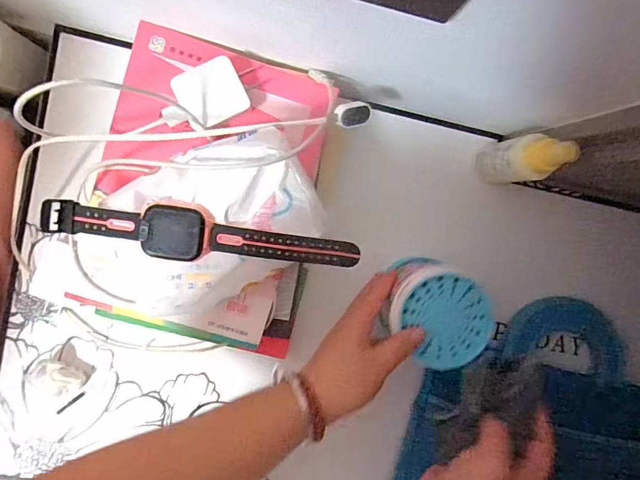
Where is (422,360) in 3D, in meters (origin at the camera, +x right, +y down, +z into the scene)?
(0.090, 0.105, 0.373)

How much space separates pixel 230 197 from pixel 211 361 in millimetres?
204

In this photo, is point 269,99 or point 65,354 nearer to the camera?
point 269,99

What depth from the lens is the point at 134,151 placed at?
0.358 m

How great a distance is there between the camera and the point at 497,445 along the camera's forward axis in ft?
1.055

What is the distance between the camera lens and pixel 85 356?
42.5 cm

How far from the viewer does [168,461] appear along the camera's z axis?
280mm

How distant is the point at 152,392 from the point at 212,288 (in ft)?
0.611

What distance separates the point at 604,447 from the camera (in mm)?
464

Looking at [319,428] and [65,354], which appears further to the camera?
[65,354]

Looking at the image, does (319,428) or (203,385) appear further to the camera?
(203,385)

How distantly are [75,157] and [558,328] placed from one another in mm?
530

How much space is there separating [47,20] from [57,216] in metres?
0.212

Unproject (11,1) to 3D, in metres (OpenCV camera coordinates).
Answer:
(-0.264, -0.204, 0.366)

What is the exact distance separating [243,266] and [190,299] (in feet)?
0.156

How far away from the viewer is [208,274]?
320mm

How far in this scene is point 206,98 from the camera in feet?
1.097

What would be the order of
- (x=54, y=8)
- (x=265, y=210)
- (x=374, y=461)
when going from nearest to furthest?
(x=265, y=210) → (x=54, y=8) → (x=374, y=461)

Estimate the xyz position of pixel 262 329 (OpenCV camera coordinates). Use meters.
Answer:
(-0.051, 0.079, 0.377)

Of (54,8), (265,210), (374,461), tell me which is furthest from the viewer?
(374,461)

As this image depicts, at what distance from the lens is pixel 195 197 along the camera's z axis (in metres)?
0.313

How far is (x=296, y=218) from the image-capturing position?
0.311 m

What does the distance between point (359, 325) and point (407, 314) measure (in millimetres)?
44
